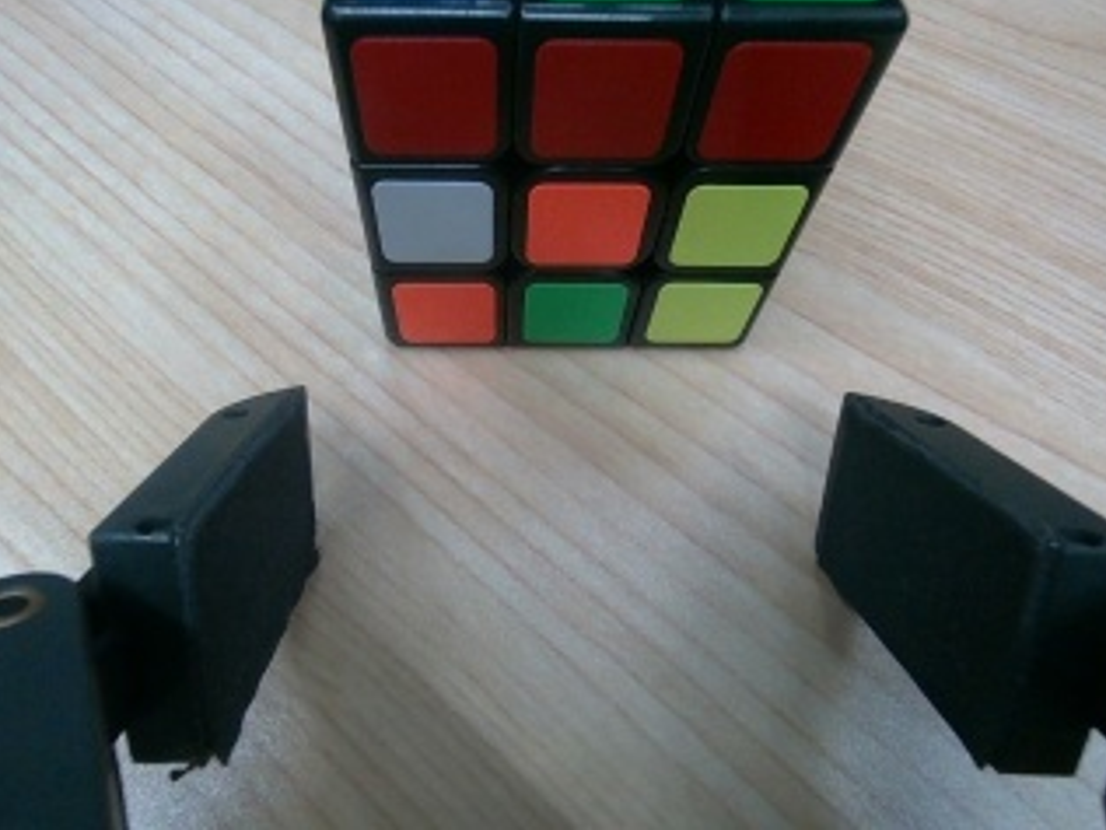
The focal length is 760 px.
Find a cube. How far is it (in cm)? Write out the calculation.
Position in the image: (600, 134)
Edge pixels: (351, 168), (834, 168)
Size in pixels = 834 - 351 = 483 px
Real size ≈ 5.3 cm
Depth = focal length · real size / size in pixels = 760 · 5.3 / 483 = 8.3 cm
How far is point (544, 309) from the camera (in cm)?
11.0
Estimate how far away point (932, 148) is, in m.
0.140
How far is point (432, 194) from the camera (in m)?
0.090
